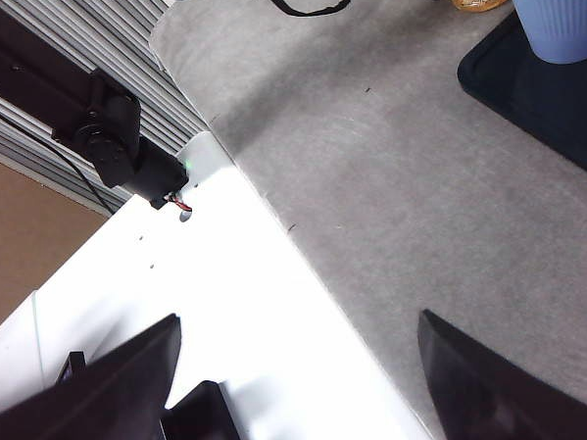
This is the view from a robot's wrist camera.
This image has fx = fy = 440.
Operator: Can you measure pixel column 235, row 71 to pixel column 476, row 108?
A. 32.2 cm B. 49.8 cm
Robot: A.
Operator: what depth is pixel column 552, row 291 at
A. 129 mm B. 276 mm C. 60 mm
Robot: B.
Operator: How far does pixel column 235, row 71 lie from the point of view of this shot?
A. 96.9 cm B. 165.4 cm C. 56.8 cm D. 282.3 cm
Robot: C.
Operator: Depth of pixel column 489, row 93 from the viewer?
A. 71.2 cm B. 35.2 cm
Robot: B.
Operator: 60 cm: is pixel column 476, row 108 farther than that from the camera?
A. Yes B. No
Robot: B.
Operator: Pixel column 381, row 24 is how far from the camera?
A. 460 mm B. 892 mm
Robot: A.
